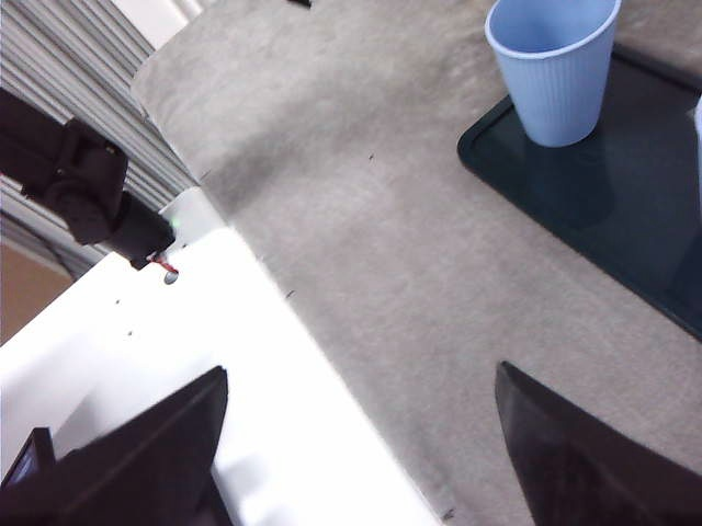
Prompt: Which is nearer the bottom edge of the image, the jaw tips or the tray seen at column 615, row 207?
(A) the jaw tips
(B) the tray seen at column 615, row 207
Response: (A) the jaw tips

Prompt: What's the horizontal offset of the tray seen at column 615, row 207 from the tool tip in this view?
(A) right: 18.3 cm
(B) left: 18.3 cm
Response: (A) right: 18.3 cm

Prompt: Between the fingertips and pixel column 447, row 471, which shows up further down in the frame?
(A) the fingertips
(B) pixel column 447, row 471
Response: (B) pixel column 447, row 471

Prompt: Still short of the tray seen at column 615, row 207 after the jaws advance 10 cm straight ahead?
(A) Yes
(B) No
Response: (A) Yes

